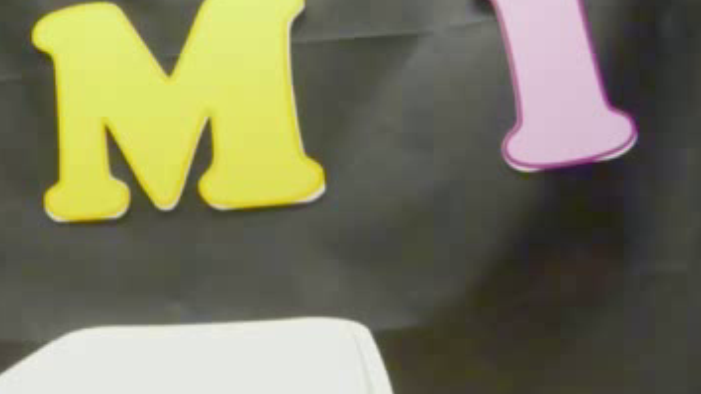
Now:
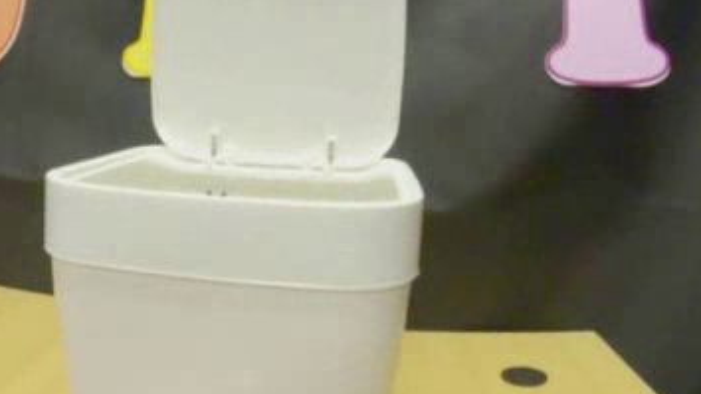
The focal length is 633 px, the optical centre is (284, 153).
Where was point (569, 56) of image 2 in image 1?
[526, 138]
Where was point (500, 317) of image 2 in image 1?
out of view
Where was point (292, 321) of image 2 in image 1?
out of view
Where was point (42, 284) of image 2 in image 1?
out of view
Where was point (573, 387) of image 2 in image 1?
out of view
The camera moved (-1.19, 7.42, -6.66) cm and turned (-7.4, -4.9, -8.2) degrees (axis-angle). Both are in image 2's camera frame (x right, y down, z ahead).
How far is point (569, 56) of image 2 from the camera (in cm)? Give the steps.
Same point in image 1: (526, 138)
Lens distortion: too large to triangulate
Depth by eye ≈ 71.9 cm
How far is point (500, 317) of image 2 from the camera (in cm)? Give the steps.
Same point in image 1: out of view, so can't triangulate
Depth by eye ≈ 79.4 cm
